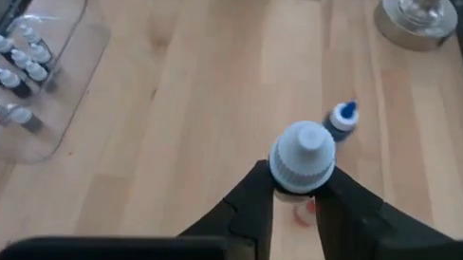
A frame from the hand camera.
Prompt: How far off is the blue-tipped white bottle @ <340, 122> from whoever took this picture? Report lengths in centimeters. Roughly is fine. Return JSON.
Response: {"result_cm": 33}

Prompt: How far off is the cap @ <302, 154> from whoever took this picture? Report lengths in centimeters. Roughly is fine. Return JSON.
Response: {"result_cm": 7}

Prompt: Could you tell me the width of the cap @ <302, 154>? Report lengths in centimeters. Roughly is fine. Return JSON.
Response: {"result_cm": 2}

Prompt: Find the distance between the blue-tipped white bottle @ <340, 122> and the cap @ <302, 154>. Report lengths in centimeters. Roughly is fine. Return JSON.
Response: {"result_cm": 27}

